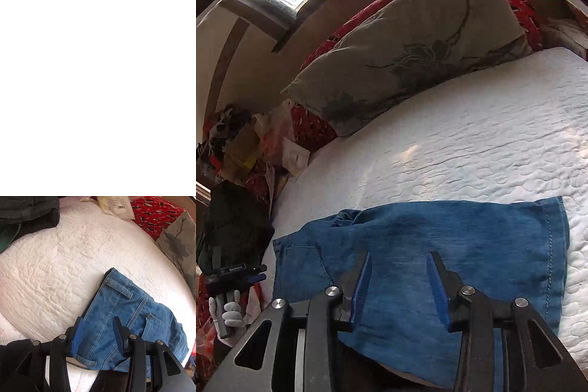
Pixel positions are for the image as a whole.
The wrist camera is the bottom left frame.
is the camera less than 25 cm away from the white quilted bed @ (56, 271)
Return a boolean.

true

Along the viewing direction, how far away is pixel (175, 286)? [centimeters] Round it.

I'd estimate 30 cm.

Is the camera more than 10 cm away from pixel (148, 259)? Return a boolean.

true

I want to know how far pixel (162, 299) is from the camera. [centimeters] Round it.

24 cm.

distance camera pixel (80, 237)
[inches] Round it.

Roughly 8 in from the viewpoint.

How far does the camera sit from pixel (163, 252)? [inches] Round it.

About 14 in from the camera.

